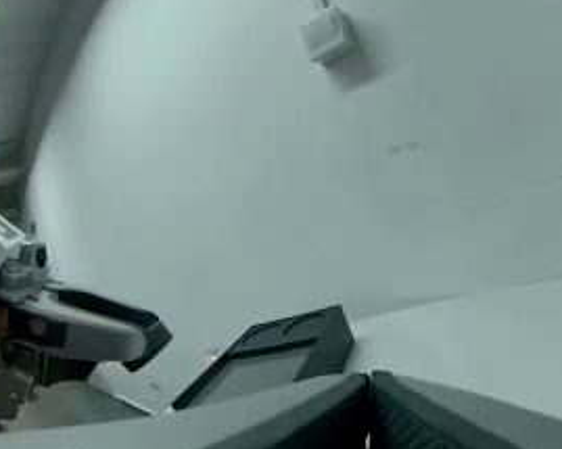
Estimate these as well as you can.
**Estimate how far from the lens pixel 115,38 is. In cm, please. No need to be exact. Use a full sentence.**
Measured from the camera, pixel 115,38 is 120 centimeters away.

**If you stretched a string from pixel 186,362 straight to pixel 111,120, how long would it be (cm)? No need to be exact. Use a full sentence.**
The vector from pixel 186,362 to pixel 111,120 has a length of 106 centimeters.

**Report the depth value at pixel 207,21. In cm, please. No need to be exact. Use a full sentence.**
From where the picture was taken, pixel 207,21 is about 82 centimeters away.

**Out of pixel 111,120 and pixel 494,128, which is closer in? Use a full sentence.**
Between pixel 111,120 and pixel 494,128, the one that comes first in depth is pixel 494,128.

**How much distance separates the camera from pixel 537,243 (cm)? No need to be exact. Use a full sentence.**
Pixel 537,243 sits 42 centimeters from the camera.

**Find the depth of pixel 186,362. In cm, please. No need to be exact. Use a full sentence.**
Pixel 186,362 lies at roughly 134 centimeters from the camera.

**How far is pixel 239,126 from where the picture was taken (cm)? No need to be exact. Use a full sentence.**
By my estimate, pixel 239,126 is 82 centimeters from the camera.

